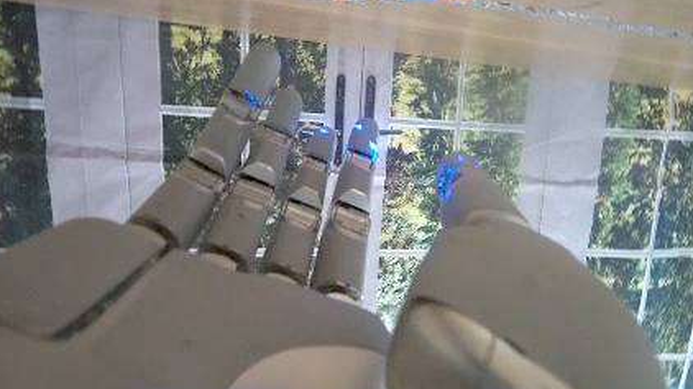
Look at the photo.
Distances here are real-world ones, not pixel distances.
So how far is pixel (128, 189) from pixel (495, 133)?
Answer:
584mm.
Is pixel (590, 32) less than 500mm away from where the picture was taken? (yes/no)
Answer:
Yes.
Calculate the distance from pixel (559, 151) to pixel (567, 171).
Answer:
38mm.
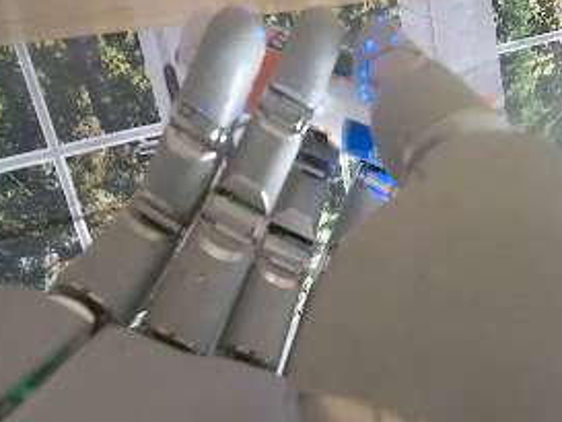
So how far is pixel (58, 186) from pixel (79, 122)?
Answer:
71mm.
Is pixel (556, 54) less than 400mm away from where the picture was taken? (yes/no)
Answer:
No.
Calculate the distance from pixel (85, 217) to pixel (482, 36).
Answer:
585mm.
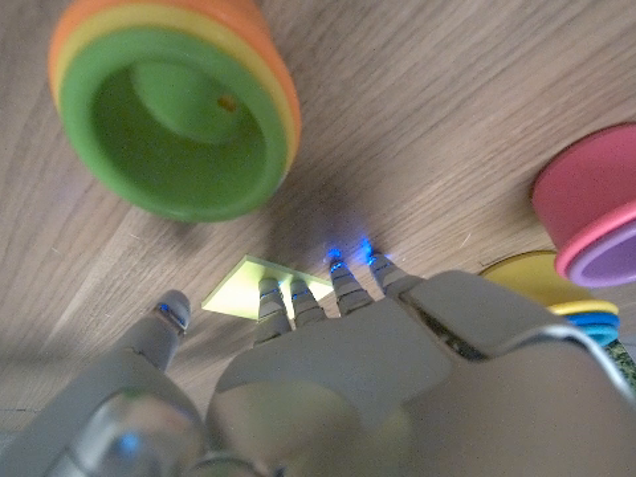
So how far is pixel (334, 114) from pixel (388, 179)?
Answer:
41mm.
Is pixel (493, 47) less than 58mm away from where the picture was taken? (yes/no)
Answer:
No.
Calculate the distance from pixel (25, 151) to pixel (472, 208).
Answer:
194mm.
